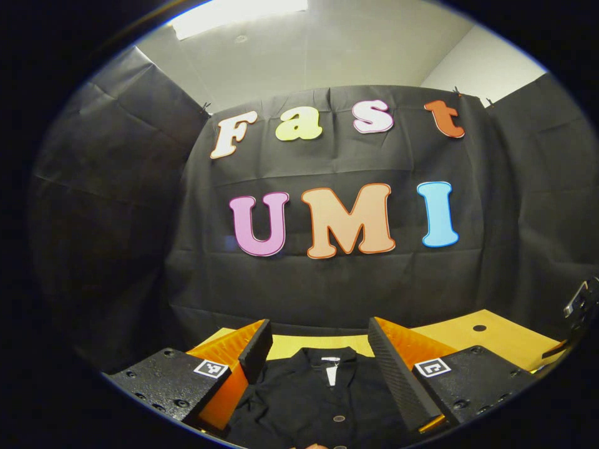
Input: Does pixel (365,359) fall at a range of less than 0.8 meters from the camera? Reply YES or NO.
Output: YES
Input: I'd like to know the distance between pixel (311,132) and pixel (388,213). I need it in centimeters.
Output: I'd say 53.1 centimeters.
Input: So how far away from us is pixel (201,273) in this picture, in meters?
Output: It's about 0.858 meters away.
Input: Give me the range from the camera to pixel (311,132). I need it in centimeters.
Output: 81.1 centimeters, roughly.
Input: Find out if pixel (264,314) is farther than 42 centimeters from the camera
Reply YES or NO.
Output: YES
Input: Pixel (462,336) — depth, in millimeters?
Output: Somewhere near 362 millimeters.
